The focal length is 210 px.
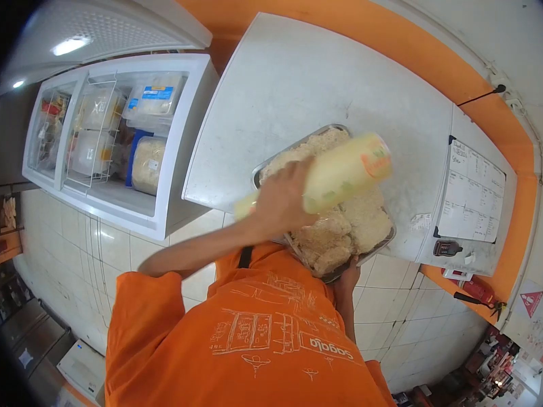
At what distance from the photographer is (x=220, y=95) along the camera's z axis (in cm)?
52.4

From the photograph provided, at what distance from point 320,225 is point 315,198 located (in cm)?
16.8

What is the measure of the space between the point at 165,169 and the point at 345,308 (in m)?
0.67

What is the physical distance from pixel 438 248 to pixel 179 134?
100.0cm

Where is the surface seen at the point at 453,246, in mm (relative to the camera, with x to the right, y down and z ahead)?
(723, 175, 584)

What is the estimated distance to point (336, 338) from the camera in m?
0.26

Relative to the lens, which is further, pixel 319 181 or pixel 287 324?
pixel 319 181

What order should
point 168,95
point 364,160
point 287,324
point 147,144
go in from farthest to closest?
point 147,144
point 168,95
point 364,160
point 287,324

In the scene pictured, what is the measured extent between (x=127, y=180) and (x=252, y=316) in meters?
1.12

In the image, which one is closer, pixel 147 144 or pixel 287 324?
pixel 287 324

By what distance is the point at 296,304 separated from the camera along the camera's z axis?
0.30m

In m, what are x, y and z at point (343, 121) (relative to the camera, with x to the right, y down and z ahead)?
(0.203, -0.239, 0.539)

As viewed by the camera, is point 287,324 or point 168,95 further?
point 168,95

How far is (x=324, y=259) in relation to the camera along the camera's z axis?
0.53m

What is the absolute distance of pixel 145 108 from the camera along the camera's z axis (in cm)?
60.2

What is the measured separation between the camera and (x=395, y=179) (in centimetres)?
56.8

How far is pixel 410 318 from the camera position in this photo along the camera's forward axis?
165.7 cm

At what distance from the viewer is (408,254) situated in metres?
0.60

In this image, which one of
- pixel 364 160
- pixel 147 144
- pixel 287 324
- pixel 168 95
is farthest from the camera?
pixel 147 144

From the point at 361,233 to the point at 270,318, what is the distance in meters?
0.36

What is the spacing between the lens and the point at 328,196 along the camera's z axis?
356 mm

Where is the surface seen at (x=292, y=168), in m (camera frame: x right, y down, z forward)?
(0.035, -0.060, 0.355)

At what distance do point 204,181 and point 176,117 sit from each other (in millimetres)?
257
